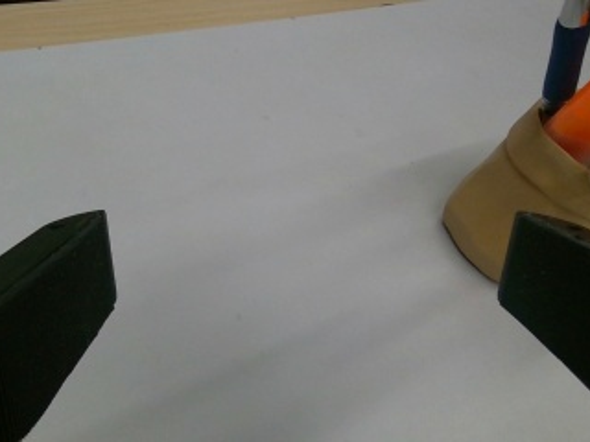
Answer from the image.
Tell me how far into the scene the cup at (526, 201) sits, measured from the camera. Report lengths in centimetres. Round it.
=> Around 19 cm
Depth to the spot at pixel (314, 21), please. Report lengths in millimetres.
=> Around 342 mm
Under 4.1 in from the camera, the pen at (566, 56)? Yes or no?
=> No
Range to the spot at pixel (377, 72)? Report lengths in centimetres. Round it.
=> Around 32 cm
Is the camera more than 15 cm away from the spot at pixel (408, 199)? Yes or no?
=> Yes
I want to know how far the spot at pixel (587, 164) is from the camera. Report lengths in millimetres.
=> Around 171 mm
